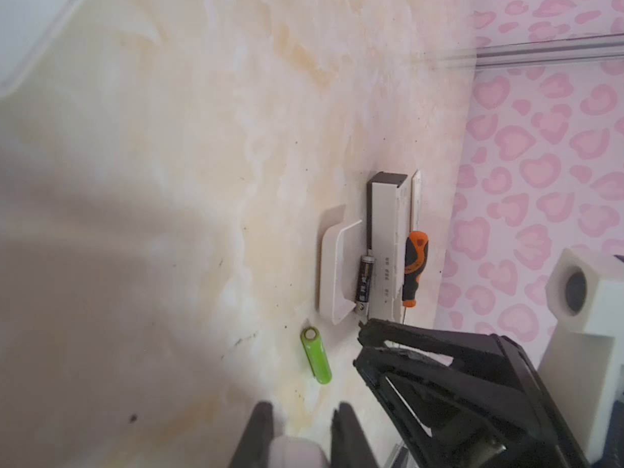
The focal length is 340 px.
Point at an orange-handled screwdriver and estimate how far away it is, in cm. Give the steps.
Position in the image: (417, 244)
Edge pixels: (412, 306), (418, 231)
Size in the image = √((418 − 412)² + (306 − 231)²) = 75 px
Actual size ≈ 8.2 cm
Distance from the camera = focal length × actual size ÷ size in the image = 340 × 8.2 ÷ 75 = 37.2 cm
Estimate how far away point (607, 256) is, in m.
0.158
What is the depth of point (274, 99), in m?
0.140
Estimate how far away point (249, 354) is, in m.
0.150
